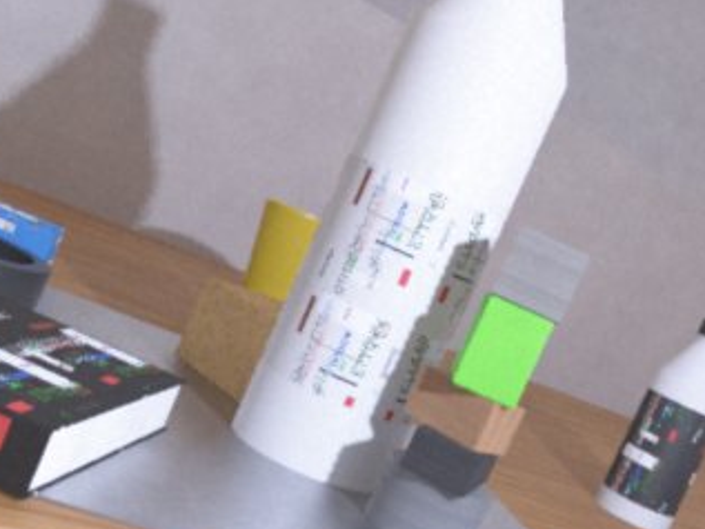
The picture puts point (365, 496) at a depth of 57 cm.
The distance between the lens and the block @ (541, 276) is 51 cm.
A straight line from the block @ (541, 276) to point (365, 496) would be 15 cm long.
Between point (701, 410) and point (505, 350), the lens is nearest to point (505, 350).
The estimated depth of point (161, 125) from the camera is 129 cm.
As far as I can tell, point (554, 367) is 161 cm from the camera.
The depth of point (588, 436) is 124 cm.
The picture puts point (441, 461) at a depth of 51 cm.
